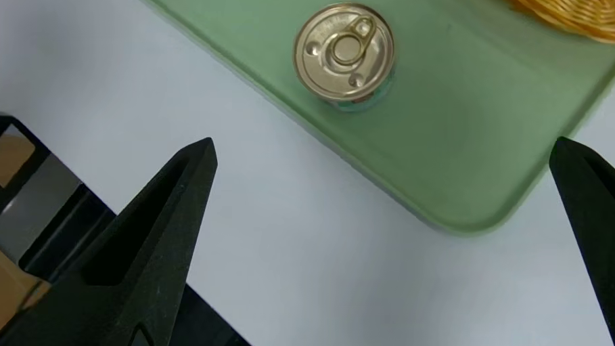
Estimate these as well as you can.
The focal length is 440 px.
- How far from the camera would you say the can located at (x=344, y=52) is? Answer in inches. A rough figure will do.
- 11 inches
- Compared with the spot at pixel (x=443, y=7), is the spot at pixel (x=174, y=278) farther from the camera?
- No
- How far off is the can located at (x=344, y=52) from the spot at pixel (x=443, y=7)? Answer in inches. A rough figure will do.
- 3 inches
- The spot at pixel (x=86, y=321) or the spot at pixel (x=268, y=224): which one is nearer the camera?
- The spot at pixel (x=86, y=321)
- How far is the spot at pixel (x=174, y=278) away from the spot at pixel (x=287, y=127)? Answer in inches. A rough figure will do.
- 9 inches
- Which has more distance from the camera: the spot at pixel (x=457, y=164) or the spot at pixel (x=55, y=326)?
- The spot at pixel (x=457, y=164)
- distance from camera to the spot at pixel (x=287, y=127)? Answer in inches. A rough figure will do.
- 13 inches
